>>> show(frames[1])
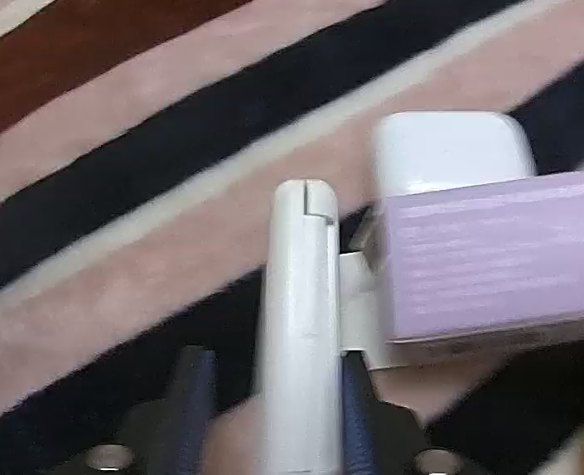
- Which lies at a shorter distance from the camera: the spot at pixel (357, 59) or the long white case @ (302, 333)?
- the long white case @ (302, 333)
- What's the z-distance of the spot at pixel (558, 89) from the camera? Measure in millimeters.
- 169 millimetres
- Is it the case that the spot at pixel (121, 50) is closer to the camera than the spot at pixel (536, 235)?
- no
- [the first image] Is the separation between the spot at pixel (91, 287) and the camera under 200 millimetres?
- yes
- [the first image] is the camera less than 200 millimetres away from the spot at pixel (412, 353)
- yes
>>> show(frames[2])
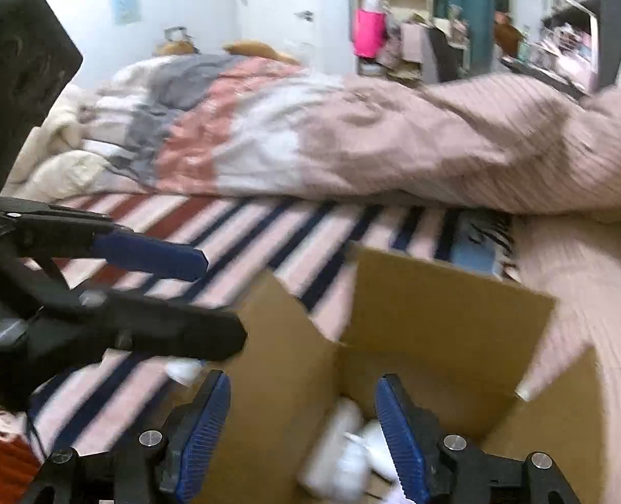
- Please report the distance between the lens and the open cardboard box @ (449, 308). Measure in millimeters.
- 164 millimetres
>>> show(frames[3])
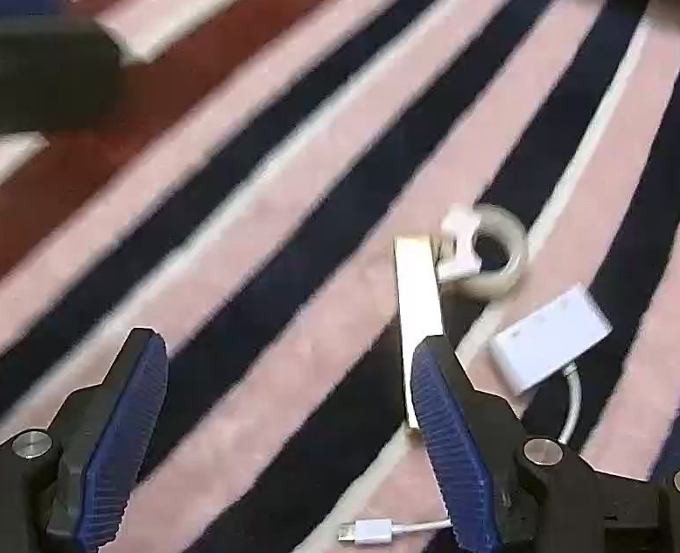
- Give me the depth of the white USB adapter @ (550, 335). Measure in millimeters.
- 219 millimetres
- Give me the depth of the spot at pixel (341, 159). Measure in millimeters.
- 280 millimetres
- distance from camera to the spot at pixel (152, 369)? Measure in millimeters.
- 105 millimetres
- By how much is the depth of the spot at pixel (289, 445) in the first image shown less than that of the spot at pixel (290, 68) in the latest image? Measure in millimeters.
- 203 millimetres
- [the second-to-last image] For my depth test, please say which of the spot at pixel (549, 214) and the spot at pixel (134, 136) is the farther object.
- the spot at pixel (134, 136)
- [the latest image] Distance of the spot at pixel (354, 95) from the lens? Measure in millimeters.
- 302 millimetres
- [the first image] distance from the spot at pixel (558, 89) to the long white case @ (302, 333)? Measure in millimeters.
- 135 millimetres
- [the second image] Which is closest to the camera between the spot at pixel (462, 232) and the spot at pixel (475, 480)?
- the spot at pixel (475, 480)
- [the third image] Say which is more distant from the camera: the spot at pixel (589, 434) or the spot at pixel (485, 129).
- the spot at pixel (485, 129)
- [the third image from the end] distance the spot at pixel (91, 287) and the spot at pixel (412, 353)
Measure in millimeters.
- 98 millimetres
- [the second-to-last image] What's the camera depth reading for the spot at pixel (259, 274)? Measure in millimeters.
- 400 millimetres
